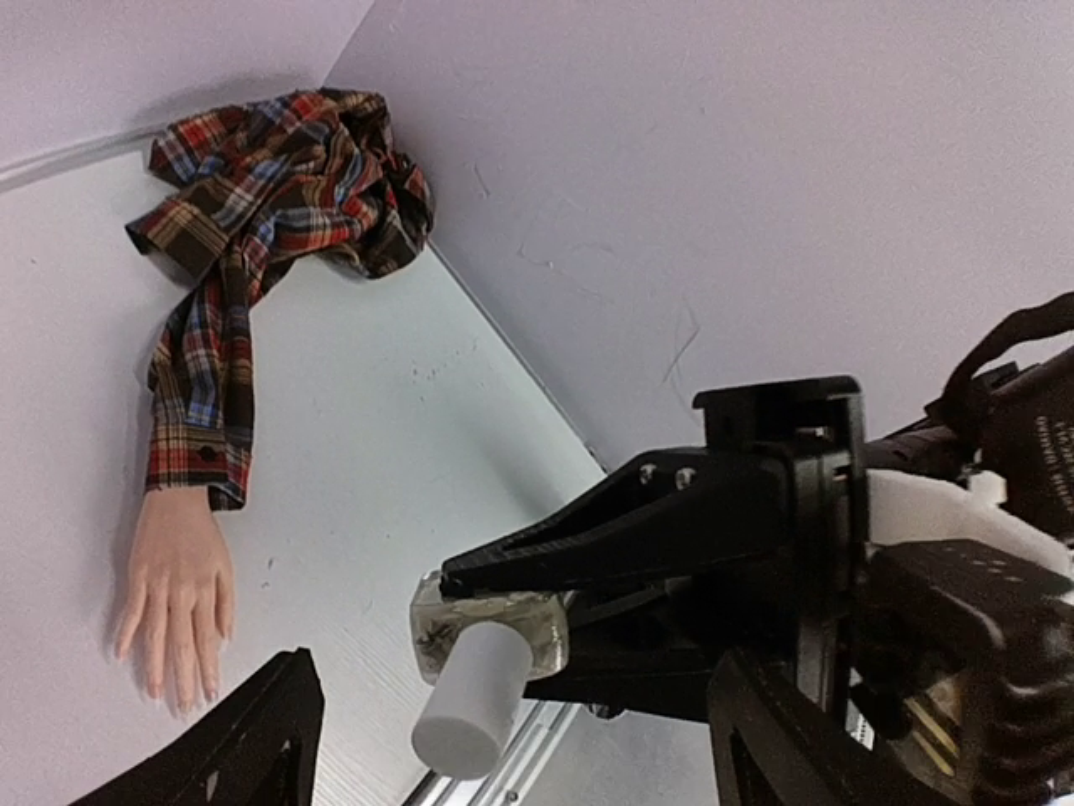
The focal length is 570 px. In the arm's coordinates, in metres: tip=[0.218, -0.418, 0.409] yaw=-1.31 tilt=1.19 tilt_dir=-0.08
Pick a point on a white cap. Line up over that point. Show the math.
White cap: at (460, 734)
Spot straight below the gripper: (520, 682)
Gap right in the image ≈ -0.016 m
Gap up in the image ≈ -0.010 m
Image right, in the arm's axes = (cos(yaw), sin(yaw)) = (cos(-1.31), sin(-1.31)) = (0.258, -0.966)
Image up, in the arm's axes = (-sin(yaw), cos(yaw)) = (0.966, 0.258)
Move = gap right × image right + gap up × image up = -0.016 × (0.258, -0.966) + (-0.010) × (0.966, 0.258) = (-0.014, 0.013) m
Target = tip + move = (0.218, -0.418) + (-0.014, 0.013) = (0.204, -0.405) m
Distance to move = √((-0.014)² + 0.013²) = 0.019 m
Lined up to begin with (within 0.02 m)? 0.019 < 0.02, so yes
